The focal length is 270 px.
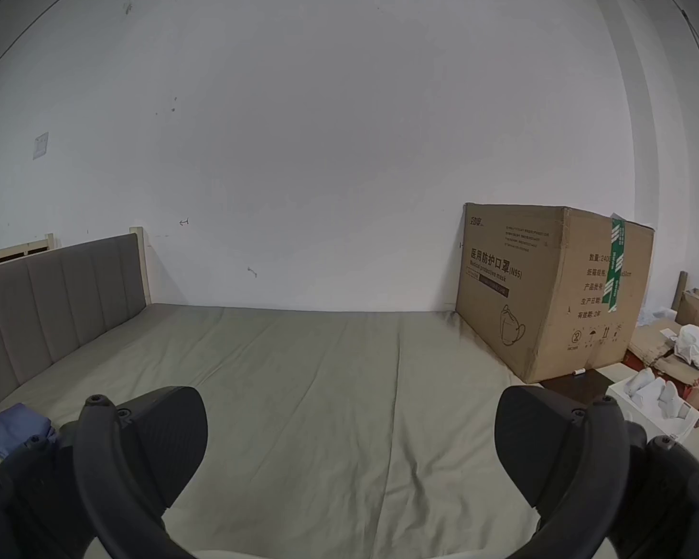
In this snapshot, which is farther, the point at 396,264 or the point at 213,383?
the point at 396,264

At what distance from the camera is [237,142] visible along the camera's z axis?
98.3 centimetres

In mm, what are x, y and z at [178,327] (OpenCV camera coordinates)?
(-653, 190, 903)

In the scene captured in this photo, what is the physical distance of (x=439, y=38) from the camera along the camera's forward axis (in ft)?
2.806

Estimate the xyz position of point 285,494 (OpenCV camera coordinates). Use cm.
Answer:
(-10.3, 35.5, 34.9)

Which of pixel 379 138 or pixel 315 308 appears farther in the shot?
pixel 315 308

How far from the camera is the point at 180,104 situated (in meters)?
0.911

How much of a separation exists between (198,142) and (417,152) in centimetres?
95.2

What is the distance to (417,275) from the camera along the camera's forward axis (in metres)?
1.161

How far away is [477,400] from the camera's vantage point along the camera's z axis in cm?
58.6

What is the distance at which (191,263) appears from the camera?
110.8 cm

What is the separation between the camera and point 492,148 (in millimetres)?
1004

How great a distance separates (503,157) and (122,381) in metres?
1.628

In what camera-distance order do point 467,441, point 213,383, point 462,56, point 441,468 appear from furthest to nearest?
point 462,56 > point 213,383 > point 467,441 > point 441,468

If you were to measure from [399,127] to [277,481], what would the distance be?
1.196 metres

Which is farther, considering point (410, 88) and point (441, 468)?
point (410, 88)

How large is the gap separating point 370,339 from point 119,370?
0.813 m

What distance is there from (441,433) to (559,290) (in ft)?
1.489

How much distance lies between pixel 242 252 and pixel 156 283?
51.3cm

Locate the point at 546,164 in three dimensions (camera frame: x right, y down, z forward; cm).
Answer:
(95.2, -53.9, 100.3)

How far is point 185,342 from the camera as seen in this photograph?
0.802 m

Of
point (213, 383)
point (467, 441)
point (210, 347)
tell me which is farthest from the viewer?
point (210, 347)

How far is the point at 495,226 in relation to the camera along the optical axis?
2.812 ft
